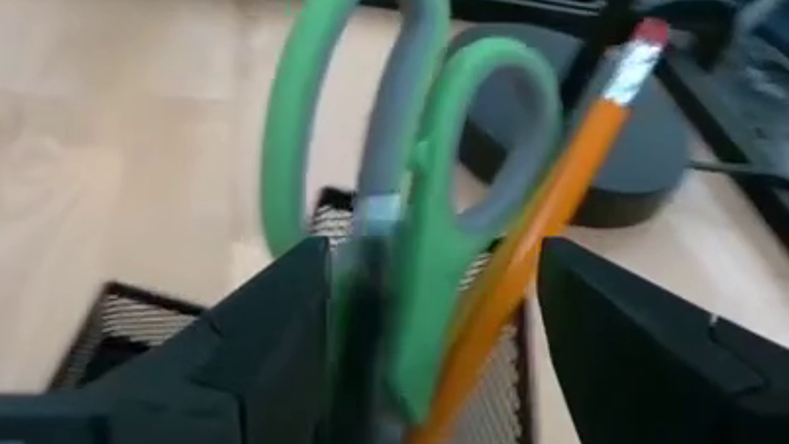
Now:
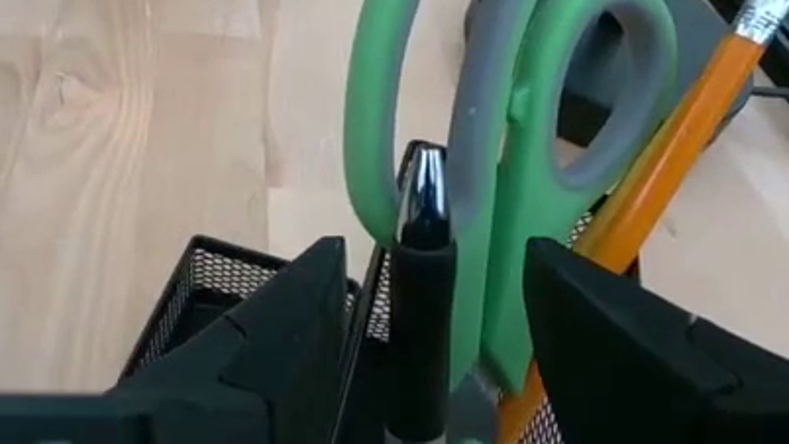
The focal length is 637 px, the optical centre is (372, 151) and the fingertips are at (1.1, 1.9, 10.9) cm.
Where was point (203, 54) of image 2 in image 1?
[178, 115]
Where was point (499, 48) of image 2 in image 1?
[402, 103]
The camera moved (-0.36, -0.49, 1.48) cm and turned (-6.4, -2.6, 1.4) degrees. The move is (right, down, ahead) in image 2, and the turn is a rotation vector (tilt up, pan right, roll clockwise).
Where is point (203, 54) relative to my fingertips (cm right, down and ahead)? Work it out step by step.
Match in image 1: (178, 115)
Lens distortion: small
Without the rotation = (178, 115) rotated by (6.4, 2.6, -1.4) degrees = (205, 48)
Shift in y = 48 - 54 = -6 px, too small to triangulate
Estimated depth: about 29.3 cm
Right of the camera = (x - centre x) * depth / focal length = (203 - 372) * 29.3 / 637 = -7.8 cm
Down from the camera = (y - centre y) * depth / focal length = (54 - 151) * 29.3 / 637 = -4.5 cm
Offset = (right, down, depth) - fingertips = (-7.8, -4.5, 29.3) - (1.1, 1.9, 10.9) = (-8.9, -6.4, 18.4) cm
Between the fingers? no
